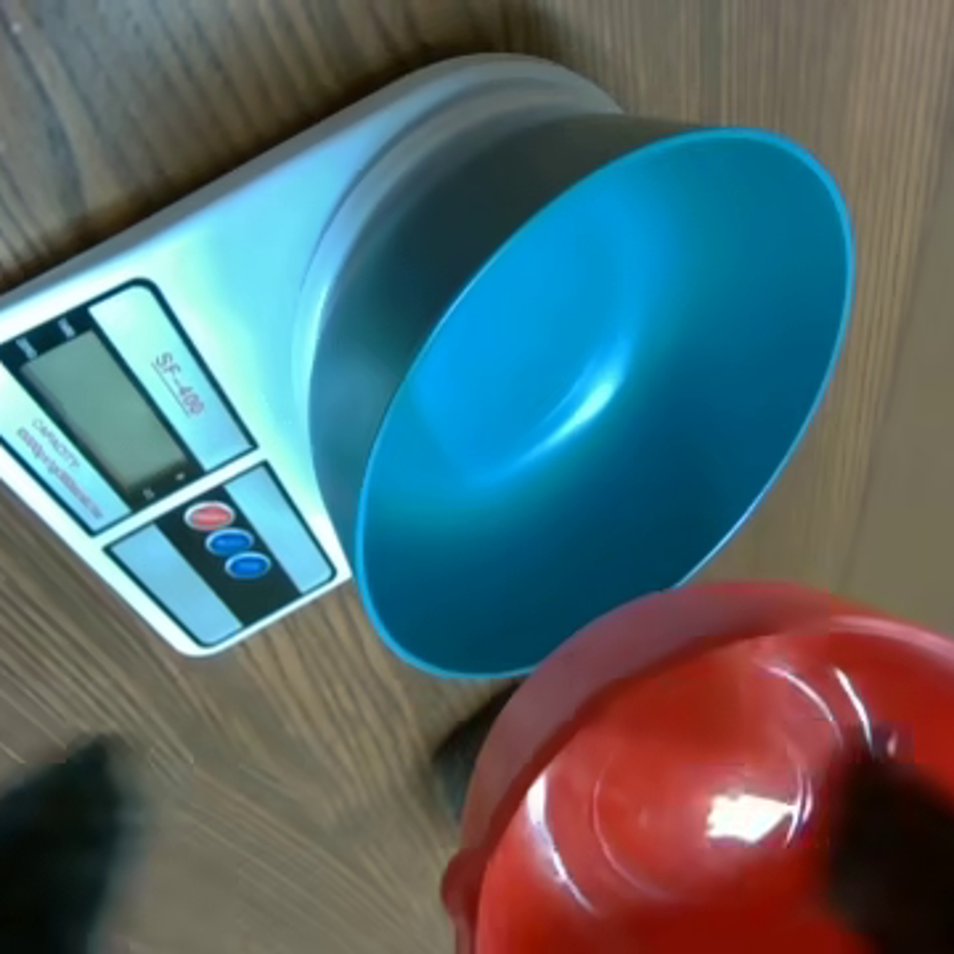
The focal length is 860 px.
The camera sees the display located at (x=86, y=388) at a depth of 223 mm.
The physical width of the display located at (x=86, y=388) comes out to 21 mm.
